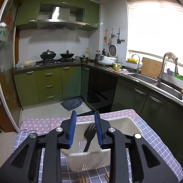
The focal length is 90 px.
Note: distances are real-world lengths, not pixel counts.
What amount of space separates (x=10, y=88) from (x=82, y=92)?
1.385 meters

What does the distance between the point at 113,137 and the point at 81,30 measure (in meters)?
2.393

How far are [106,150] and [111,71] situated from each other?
1027mm

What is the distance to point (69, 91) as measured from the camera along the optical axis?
1.742 meters

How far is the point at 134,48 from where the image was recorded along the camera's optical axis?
1.235 m

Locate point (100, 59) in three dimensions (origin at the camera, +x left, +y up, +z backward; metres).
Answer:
(-0.165, 0.555, -1.447)

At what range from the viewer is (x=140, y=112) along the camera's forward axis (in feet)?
2.504

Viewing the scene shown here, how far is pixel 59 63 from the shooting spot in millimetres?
1421

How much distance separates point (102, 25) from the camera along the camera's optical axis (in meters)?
1.594

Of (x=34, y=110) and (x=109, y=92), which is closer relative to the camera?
(x=109, y=92)

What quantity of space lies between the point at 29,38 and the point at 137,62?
2170 mm

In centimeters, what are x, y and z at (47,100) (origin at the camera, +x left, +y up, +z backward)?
(86.7, -18.1, -153.4)

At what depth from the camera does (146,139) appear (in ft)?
0.902

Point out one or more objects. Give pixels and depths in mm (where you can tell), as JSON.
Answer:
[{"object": "sink", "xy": [170, 90]}, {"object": "purple patterned cloth", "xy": [40, 123], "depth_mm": 312}, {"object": "black fork", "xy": [89, 137]}, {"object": "white bin", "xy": [126, 123], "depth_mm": 170}]

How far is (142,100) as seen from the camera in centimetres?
73.0

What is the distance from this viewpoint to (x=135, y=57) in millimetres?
1281

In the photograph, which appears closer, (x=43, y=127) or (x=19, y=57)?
(x=43, y=127)

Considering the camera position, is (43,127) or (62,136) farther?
(43,127)
